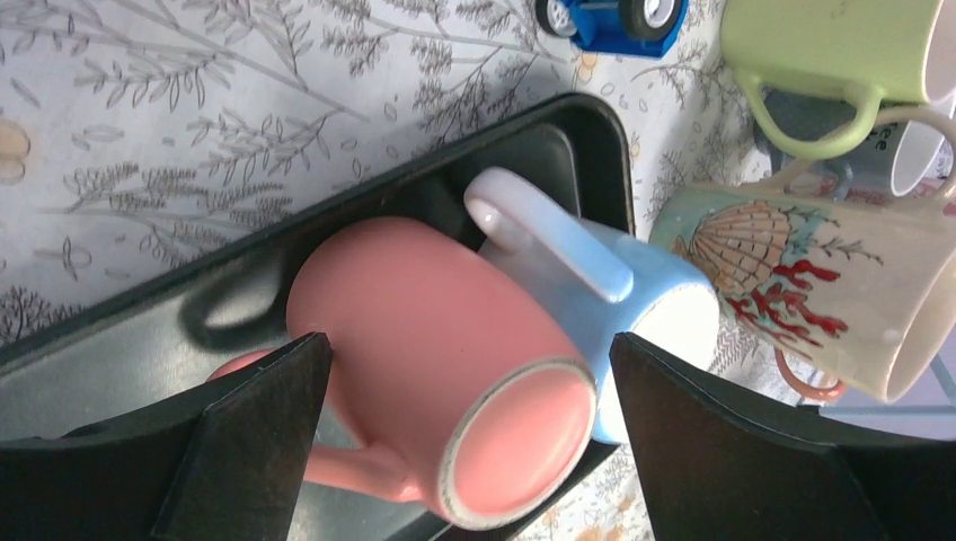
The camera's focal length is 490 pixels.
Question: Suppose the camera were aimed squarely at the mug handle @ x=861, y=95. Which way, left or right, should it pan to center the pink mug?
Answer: left

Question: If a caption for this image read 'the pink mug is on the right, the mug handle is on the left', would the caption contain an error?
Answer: yes

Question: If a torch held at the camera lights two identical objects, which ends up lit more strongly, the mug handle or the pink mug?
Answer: the pink mug

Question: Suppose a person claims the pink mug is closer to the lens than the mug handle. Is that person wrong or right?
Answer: right

